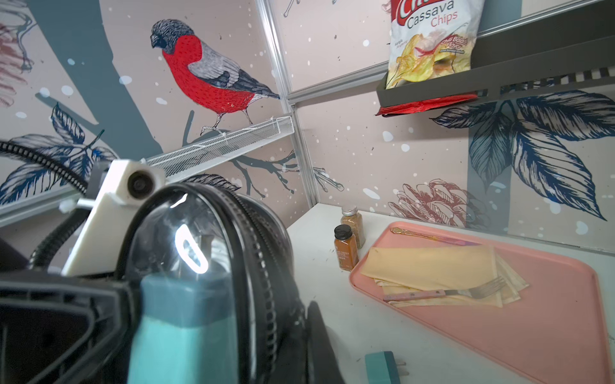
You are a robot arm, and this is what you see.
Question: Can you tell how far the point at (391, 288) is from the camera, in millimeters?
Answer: 465

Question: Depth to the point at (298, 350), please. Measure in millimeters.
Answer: 68

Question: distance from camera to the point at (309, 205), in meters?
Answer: 0.968

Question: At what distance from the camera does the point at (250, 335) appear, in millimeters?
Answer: 71

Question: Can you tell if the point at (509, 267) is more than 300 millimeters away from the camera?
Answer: yes

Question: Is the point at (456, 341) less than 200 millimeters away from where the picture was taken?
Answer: no

